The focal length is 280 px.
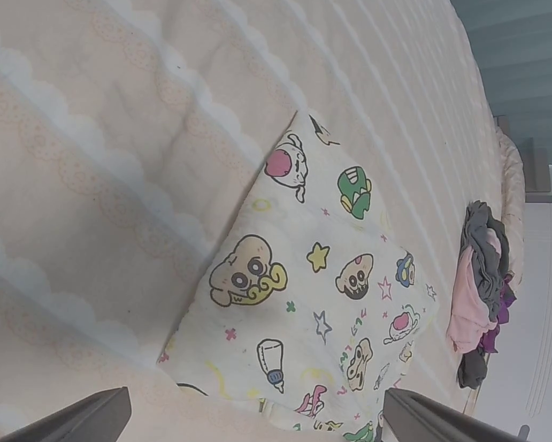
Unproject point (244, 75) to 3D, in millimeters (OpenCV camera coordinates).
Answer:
(-23, -110, 200)

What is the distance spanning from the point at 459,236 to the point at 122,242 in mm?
648

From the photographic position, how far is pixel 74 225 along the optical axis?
122mm

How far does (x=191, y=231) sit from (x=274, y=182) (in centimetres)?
6.2

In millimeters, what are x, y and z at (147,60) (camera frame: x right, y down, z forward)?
(-77, -102, 151)

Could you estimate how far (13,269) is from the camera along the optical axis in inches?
3.90

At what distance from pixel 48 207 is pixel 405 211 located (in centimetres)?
38.4

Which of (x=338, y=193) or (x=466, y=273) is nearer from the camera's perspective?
(x=338, y=193)

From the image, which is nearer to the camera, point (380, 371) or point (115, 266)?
point (115, 266)

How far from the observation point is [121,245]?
13.8cm

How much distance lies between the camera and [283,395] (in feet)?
0.522

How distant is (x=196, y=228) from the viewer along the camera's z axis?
0.169m

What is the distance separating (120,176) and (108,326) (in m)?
0.083

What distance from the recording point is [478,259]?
542mm

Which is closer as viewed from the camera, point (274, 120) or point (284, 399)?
point (284, 399)

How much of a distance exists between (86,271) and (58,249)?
0.061 feet

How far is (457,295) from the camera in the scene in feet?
1.729

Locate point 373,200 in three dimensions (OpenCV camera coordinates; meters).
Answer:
(0.090, -0.020, 0.253)

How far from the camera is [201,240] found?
0.561 ft

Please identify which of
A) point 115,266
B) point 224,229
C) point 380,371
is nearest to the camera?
point 115,266

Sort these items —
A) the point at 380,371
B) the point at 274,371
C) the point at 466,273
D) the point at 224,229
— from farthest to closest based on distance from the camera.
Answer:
the point at 466,273
the point at 380,371
the point at 224,229
the point at 274,371

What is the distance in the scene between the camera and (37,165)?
0.365 feet

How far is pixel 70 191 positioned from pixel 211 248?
0.294ft
